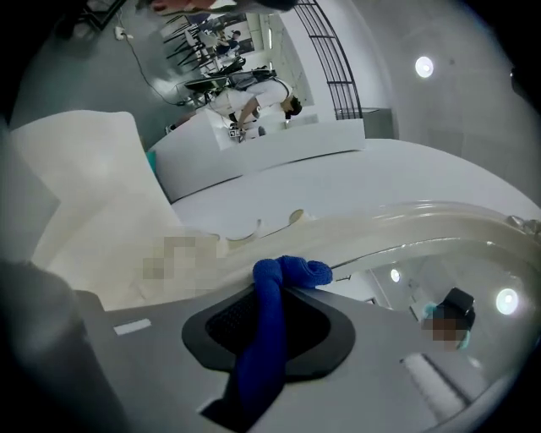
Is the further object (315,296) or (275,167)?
(275,167)

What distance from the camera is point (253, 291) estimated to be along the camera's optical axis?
90 mm

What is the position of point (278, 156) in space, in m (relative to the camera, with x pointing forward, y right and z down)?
(0.923, 0.065, -0.483)

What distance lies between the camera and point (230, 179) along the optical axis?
1.040m

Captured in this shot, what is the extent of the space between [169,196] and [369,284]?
734.8cm

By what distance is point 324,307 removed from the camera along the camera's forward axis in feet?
0.213

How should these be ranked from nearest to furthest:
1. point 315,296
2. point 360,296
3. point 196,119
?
point 315,296, point 196,119, point 360,296

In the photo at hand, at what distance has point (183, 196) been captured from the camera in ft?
3.724

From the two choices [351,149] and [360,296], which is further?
[360,296]

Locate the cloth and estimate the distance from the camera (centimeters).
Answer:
(275, 293), 9.1 centimeters

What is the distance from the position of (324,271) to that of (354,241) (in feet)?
0.176

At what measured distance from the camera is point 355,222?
13.1 centimetres

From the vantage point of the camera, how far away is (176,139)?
0.848 m

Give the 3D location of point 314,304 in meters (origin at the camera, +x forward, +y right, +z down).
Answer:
(0.069, 0.028, 0.054)

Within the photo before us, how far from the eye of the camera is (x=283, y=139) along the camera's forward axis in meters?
0.853

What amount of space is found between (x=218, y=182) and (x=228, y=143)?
15.43 inches

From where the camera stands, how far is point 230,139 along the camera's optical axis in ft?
3.625

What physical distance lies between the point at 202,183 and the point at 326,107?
10.543ft
